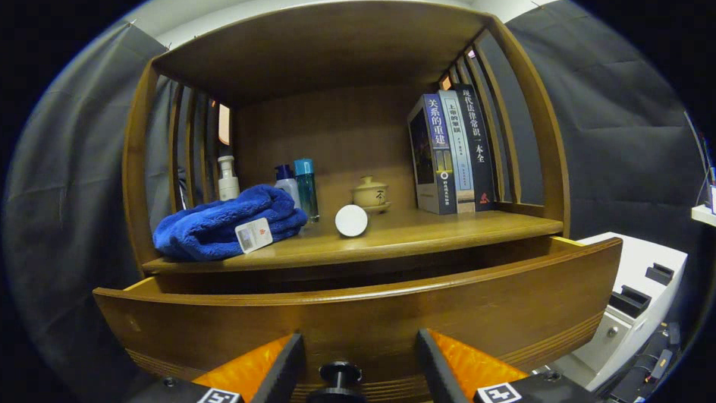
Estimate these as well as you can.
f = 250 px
distance from camera to the pump bottle at pixel 227,177? A rough figure will do.
Answer:
19 in
How far is the countertop at pixel 400,240 from the pump bottle at pixel 227,177? A rough figure will do.
Answer:
17 in
Tell me the distance from the camera to the folded blue towel at pixel 225,225. A rough figure will do.
Answer:
10 in
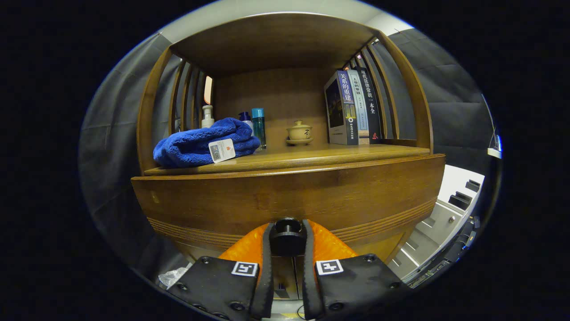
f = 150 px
distance from camera to the wooden drawer at pixel 285,203? A rough figure will do.
Answer:
6 in
How far is the small lidded teacup at pixel 299,133 from the wooden drawer at pixel 285,203? A rough figure will do.
Answer:
13 in
Tell me the distance from the camera to the small lidded teacup at pixel 299,133. A rough figure will do.
Answer:
17 in
